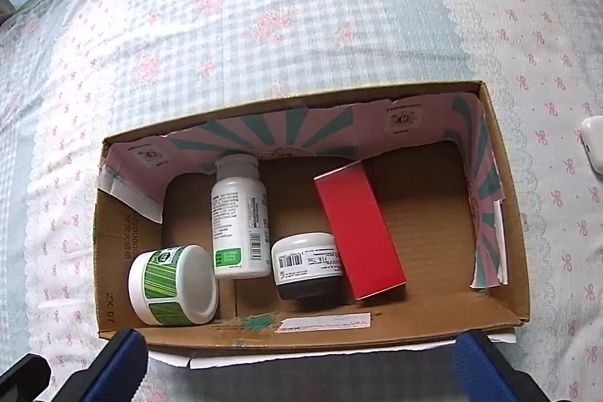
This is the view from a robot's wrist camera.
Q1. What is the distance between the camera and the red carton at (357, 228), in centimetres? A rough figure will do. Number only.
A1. 28

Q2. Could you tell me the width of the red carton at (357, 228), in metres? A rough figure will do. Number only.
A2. 0.04

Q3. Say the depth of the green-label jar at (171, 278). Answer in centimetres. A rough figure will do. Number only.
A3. 27

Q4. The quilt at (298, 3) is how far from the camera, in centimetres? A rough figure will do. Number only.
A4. 36

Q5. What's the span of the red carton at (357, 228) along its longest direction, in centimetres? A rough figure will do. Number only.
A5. 10

